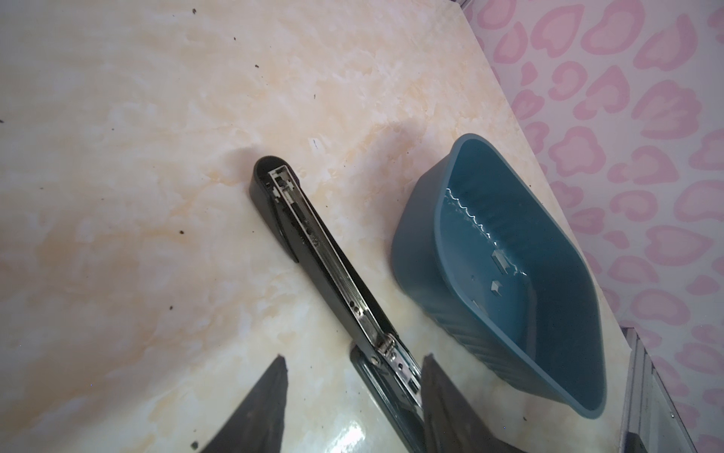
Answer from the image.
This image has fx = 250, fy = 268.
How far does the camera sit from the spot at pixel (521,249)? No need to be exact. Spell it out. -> three hundred seven millimetres
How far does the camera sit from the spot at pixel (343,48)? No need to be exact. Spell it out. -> two hundred seventy-eight millimetres
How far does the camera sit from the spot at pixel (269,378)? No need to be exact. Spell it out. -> eighty-one millimetres
